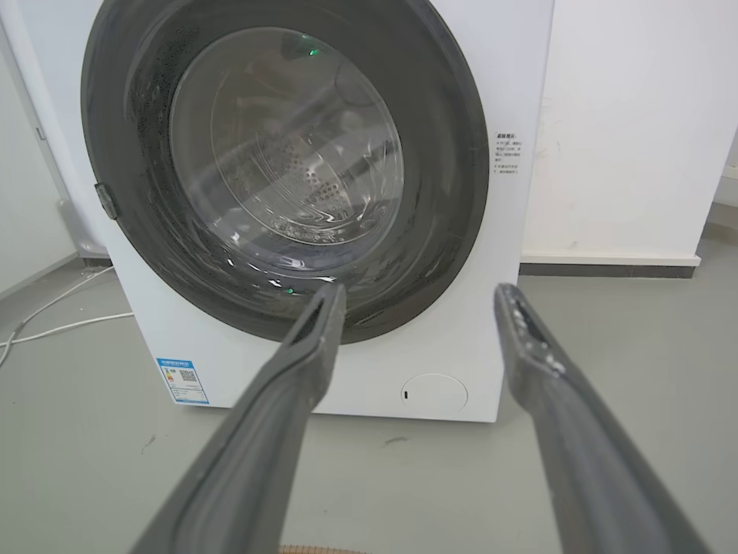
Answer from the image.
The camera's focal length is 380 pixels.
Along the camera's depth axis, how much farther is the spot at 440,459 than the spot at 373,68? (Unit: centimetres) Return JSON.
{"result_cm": 26.9}
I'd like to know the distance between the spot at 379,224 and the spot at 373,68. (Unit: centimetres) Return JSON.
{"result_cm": 19.2}
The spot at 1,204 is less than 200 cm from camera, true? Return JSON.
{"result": true}
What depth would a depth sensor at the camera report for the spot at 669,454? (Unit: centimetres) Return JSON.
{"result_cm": 59.9}
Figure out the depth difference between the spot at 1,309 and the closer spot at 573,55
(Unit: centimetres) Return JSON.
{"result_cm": 36.0}
